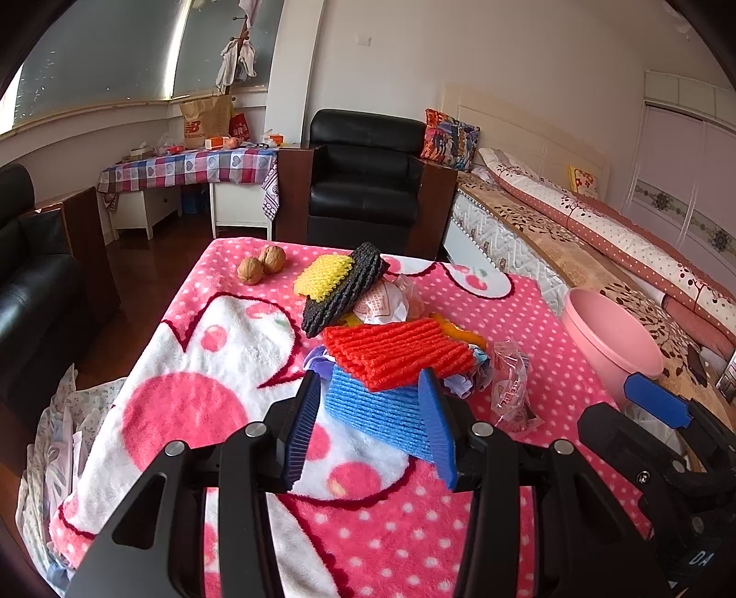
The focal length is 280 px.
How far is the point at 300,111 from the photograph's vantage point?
5.098 feet

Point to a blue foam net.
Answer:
(381, 414)

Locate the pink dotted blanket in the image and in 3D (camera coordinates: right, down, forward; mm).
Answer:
(414,528), at (28, 142, 134)

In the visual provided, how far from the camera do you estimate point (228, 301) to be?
27.8cm

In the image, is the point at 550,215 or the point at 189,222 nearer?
the point at 550,215

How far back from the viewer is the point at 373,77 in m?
1.497

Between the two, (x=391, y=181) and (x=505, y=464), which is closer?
(x=505, y=464)

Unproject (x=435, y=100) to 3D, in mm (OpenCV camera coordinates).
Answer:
(465, -1412, 1568)

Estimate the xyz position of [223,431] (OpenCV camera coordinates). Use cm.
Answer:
(-10.5, 9.3, 17.0)

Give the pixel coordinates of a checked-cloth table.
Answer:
(193, 166)

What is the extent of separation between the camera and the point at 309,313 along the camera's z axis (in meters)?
0.259

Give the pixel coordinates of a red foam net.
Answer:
(397, 352)

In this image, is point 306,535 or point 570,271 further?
point 570,271

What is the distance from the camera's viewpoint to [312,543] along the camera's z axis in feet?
0.390

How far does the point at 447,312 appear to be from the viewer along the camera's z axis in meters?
0.340

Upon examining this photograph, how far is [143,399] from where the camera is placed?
0.539 ft

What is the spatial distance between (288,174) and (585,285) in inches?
51.23

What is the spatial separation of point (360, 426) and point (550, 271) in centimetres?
73.0

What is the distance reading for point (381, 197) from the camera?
4.431 ft

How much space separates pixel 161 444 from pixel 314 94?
2118mm

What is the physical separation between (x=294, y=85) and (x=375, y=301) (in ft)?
6.403
